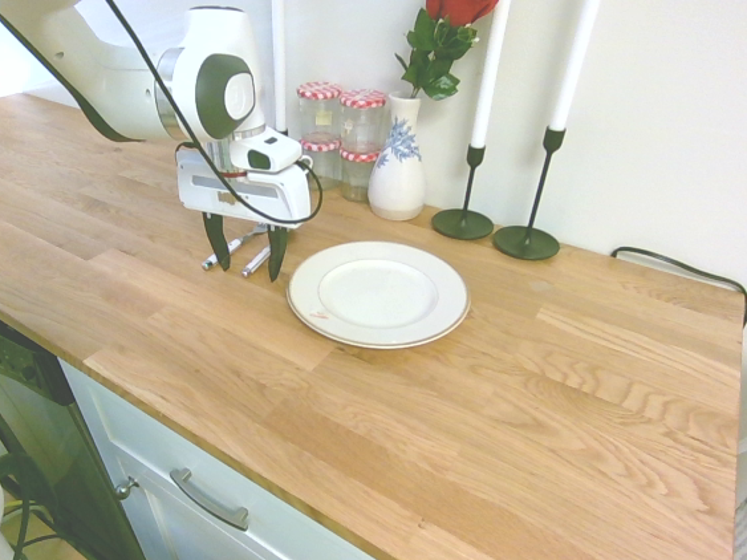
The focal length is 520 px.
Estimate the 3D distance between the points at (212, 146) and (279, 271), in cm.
20.0
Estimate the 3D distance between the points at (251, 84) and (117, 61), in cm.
13.9
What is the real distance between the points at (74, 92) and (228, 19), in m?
0.181
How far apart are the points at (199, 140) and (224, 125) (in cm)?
3.4
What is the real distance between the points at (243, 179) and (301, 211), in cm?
8.8
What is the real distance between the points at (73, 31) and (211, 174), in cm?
24.5
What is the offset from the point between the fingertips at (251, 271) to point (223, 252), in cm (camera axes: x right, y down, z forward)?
-4.1, -2.7, -0.7
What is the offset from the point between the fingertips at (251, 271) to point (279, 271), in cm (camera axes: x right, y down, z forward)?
4.4, 0.2, -2.5
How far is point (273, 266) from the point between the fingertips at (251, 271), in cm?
5.7
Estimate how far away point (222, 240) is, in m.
0.771
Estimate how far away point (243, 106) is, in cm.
56.9
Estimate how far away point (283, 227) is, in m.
0.712
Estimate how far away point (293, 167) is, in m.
0.666
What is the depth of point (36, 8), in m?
0.385
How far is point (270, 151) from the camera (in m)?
0.635
